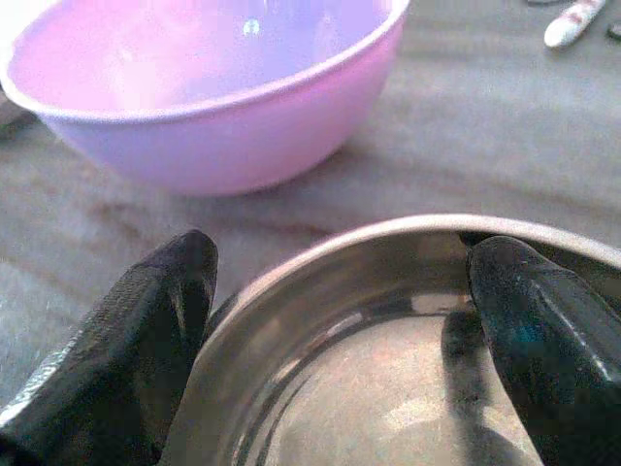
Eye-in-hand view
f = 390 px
The real-world distance between pixel (334, 267) and pixel (464, 316) is approximately 0.041 m.
The steel bowl at (389, 380) appears at a camera distance of 0.109 m.
Seen from the camera, pixel (197, 33) lies at a depth of 0.193 m.
Comparing pixel (585, 120) and pixel (334, 267), the more distant object is pixel (585, 120).
The segment joining pixel (197, 33) and the steel bowl at (389, 380) has a length of 0.179 m.
